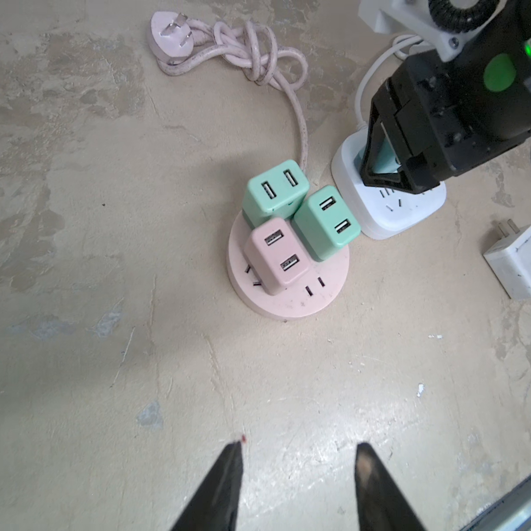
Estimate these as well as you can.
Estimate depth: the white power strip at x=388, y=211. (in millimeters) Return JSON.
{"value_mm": 272}
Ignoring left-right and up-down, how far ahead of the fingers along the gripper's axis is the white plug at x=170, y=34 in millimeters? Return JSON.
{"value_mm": 249}
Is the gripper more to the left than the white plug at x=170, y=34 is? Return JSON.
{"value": false}
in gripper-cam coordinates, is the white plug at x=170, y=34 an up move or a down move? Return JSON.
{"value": "up"}
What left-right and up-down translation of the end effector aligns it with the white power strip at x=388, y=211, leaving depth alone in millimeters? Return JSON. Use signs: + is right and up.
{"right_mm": 85, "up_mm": 1}
